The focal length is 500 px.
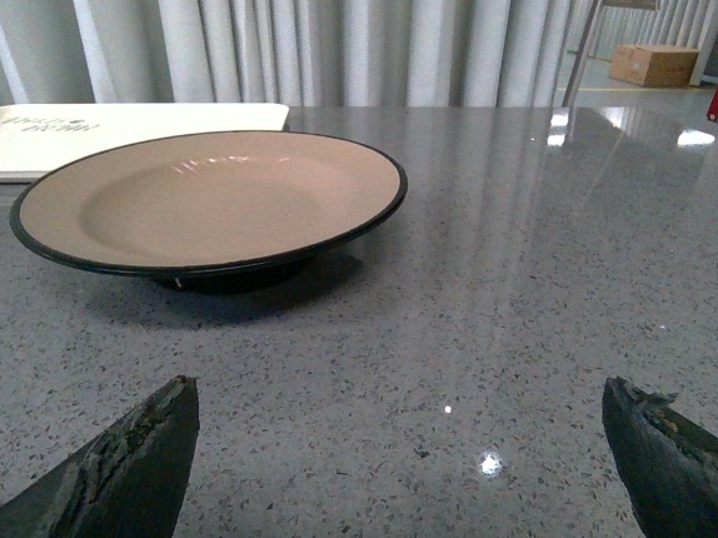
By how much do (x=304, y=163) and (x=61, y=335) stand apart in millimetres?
200

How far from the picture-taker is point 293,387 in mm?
215

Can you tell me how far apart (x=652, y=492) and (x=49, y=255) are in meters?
0.24

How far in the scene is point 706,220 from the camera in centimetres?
38.9

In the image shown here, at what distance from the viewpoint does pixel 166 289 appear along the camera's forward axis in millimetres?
282

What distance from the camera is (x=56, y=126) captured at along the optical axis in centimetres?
59.1

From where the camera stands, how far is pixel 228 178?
377mm

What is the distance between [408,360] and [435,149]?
366 mm

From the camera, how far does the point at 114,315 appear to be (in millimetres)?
259

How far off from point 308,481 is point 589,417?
0.386ft

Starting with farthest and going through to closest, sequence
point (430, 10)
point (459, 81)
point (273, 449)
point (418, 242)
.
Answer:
point (459, 81) > point (430, 10) > point (418, 242) > point (273, 449)

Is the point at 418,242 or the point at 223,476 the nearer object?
the point at 223,476

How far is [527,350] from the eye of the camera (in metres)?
0.24

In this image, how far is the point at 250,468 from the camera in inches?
6.96

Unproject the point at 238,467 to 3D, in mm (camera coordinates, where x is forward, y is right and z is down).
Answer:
(177, -44, 72)

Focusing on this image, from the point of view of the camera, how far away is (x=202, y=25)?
2.206 feet

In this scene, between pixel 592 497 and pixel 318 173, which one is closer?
pixel 592 497

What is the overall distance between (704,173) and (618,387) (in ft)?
1.63

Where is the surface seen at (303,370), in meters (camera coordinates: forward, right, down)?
(0.225, -0.025, 0.046)

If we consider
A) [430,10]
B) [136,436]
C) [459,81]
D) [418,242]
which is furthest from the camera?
[459,81]

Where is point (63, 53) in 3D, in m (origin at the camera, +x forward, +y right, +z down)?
(0.697, -0.419, -0.306)

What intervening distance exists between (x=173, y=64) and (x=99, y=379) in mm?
599

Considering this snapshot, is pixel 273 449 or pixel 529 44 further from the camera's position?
pixel 529 44
